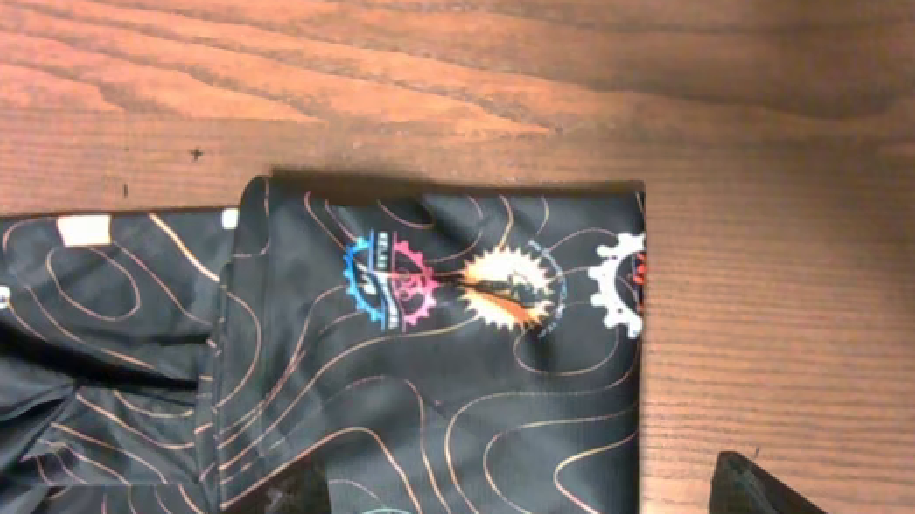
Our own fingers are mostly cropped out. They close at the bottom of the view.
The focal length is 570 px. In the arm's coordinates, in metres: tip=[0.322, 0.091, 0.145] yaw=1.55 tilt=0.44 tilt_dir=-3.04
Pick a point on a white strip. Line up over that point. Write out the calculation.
White strip: at (84, 228)
Where the gripper would land: (536, 380)
Error right in the picture: about -0.213 m
Error up in the picture: about 0.067 m
Picture right, in the arm's axes = (cos(yaw), sin(yaw)) = (cos(1.55), sin(1.55)) = (0.021, 1.000)
Picture up, in the arm's axes = (-sin(yaw), cos(yaw)) = (-1.000, 0.021)
Move = error right * picture right + error up * picture up = -0.213 * (0.021, 1.000) + 0.067 * (-1.000, 0.021) = (-0.071, -0.212) m
Goal = tip + move = (0.322, 0.091) + (-0.071, -0.212) = (0.251, -0.121) m
Distance to move = sqrt((-0.071)^2 + (-0.212)^2) = 0.224 m
Lined up before moving (within 0.02 m)? 0.224 >= 0.02, so no
